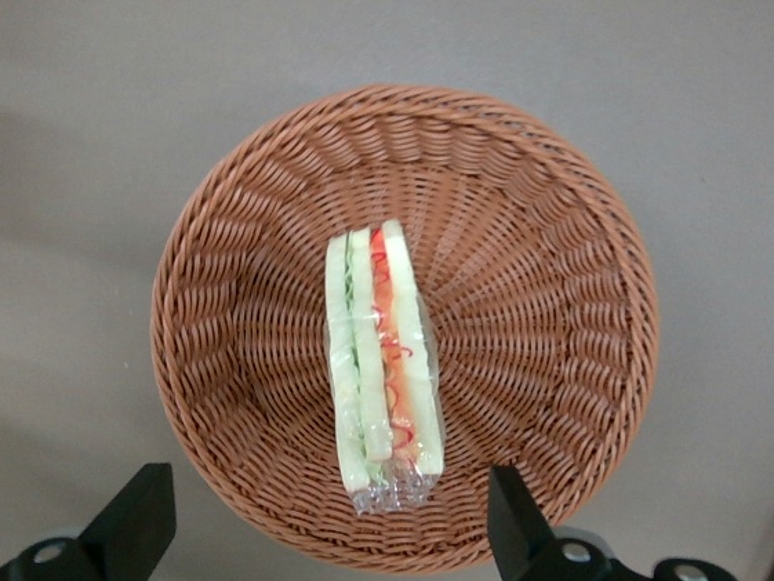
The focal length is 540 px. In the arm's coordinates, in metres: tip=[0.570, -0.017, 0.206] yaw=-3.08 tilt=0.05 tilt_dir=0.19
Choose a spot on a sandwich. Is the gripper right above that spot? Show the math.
Sandwich: at (382, 365)
Going straight down, the gripper lands at: (359, 374)
Error right in the picture: about 0.012 m
Error up in the picture: about 0.004 m
Picture right, in the arm's axes = (cos(yaw), sin(yaw)) = (cos(-3.08), sin(-3.08)) = (-0.998, -0.062)
Picture up, in the arm's axes = (-sin(yaw), cos(yaw)) = (0.062, -0.998)
Move = error right * picture right + error up * picture up = 0.012 * (-0.998, -0.062) + 0.004 * (0.062, -0.998) = (-0.012, -0.005) m
Target = tip + move = (0.570, -0.017) + (-0.012, -0.005) = (0.558, -0.022) m
Distance to move = sqrt((-0.012)^2 + (-0.005)^2) = 0.013 m
Lined up (within 0.02 m)? 0.013 < 0.02, so yes
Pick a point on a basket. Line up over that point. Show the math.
Basket: at (247, 240)
Going straight down, the gripper lands at: (359, 374)
Error right in the picture: about -0.075 m
Error up in the picture: about 0.062 m
Picture right, in the arm's axes = (cos(yaw), sin(yaw)) = (cos(-3.08), sin(-3.08)) = (-0.998, -0.062)
Picture up, in the arm's axes = (-sin(yaw), cos(yaw)) = (0.062, -0.998)
Move = error right * picture right + error up * picture up = -0.075 * (-0.998, -0.062) + 0.062 * (0.062, -0.998) = (0.079, -0.057) m
Target = tip + move = (0.570, -0.017) + (0.079, -0.057) = (0.649, -0.074) m
Distance to move = sqrt(0.079^2 + (-0.057)^2) = 0.097 m
Lined up to begin with (within 0.02 m)? 0.097 >= 0.02, so no
